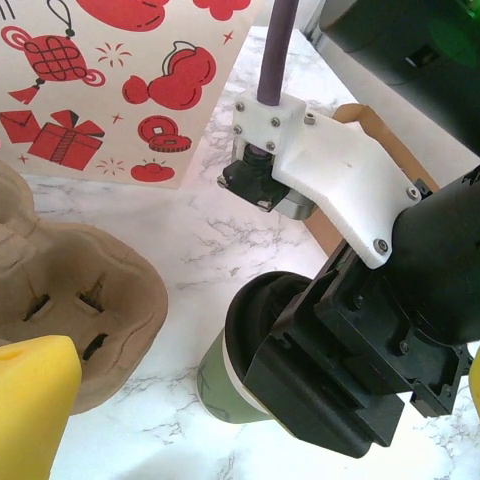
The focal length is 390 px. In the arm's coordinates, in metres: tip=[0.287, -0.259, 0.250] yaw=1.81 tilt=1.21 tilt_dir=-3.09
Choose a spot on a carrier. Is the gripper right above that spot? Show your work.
Carrier: at (54, 290)
Spot straight below the gripper: (120, 466)
Offset right in the picture ≈ -0.075 m
Offset up in the picture ≈ 0.098 m
Picture right, in the arm's axes = (cos(yaw), sin(yaw)) = (cos(1.81), sin(1.81)) = (-0.237, 0.972)
Picture up, in the arm's axes = (-sin(yaw), cos(yaw)) = (-0.972, -0.237)
Move = offset right × picture right + offset up × picture up = -0.075 × (-0.237, 0.972) + 0.098 × (-0.972, -0.237) = (-0.077, -0.096) m
Target = tip + move = (0.287, -0.259) + (-0.077, -0.096) = (0.210, -0.355) m
Distance to move = √((-0.077)² + (-0.096)²) = 0.123 m
Lined up (within 0.02 m)? 0.123 ≥ 0.02, so no
